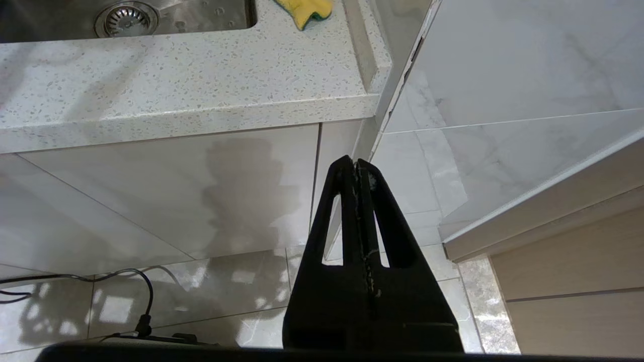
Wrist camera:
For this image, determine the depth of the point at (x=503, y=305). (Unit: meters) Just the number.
1.062
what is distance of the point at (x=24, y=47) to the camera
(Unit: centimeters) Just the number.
31.5
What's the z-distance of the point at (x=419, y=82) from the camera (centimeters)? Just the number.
28.9
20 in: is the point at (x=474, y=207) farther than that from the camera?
yes
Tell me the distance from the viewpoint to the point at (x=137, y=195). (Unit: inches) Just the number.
19.4
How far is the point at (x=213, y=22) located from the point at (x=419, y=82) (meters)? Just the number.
0.548
